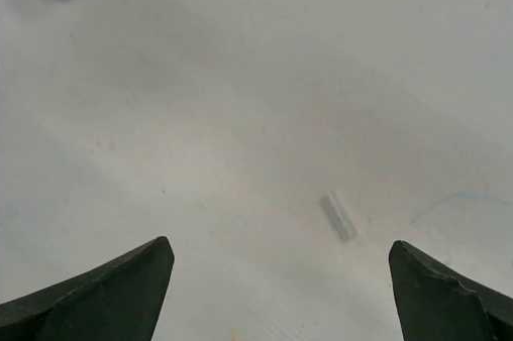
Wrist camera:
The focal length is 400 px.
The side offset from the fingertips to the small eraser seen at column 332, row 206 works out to 0.035 m right.
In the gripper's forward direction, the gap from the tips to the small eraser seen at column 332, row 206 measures 0.121 m.
